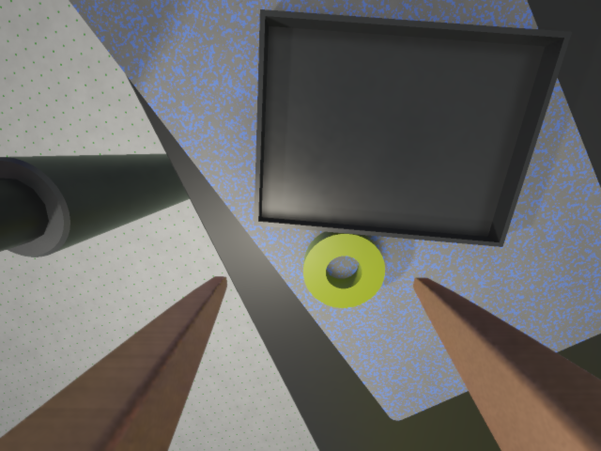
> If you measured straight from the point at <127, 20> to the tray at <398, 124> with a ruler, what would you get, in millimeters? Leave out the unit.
224
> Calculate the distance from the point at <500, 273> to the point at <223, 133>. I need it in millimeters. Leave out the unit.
281
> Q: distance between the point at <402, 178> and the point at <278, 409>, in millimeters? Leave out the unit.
1261
